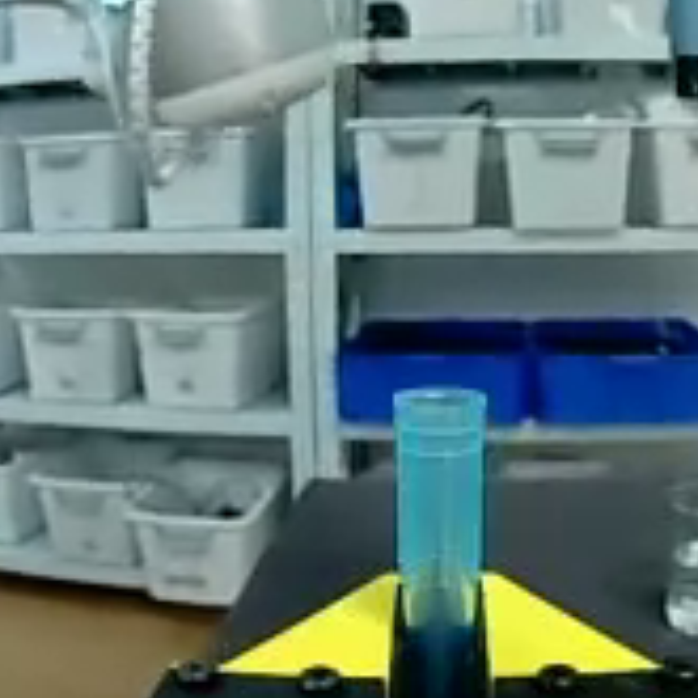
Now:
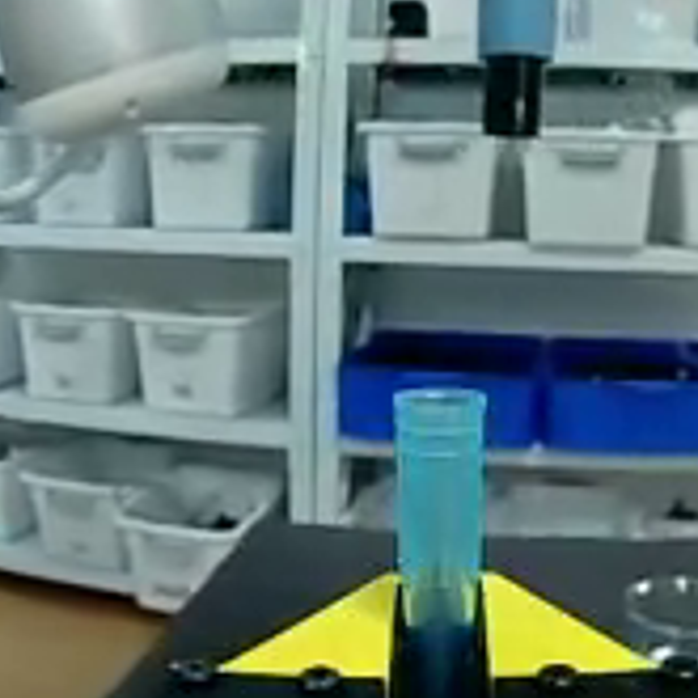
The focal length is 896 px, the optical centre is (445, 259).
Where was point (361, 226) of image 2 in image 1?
[352, 219]
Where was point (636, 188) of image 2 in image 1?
[613, 173]
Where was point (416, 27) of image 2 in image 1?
[396, 28]
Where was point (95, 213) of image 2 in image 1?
[91, 218]
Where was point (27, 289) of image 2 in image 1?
[25, 295]
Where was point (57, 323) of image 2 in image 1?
[57, 326]
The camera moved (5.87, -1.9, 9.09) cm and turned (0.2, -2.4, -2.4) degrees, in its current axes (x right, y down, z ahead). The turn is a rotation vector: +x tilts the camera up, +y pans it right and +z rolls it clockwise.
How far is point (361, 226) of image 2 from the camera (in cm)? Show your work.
Same point in image 1: (352, 219)
Lens distortion: small
Without the rotation = (352, 219) rotated by (-0.2, 2.4, 2.4) degrees = (391, 219)
Shift in x = 391 - 361 = 30 px
Pixels from centre = 391 - 445 = -54 px
Depth = (focal length · move right - pixels from centre · move ahead) / shift = (896 · 5.87 - (-54) · 9.09) / 30 = (5259.52 - (-490.86)) / 30 = 5750.38 / 30 = 191.7 cm
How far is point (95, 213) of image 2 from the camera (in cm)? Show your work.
Same point in image 1: (91, 218)
Lens distortion: too large to triangulate
Depth ≈ 198.5 cm
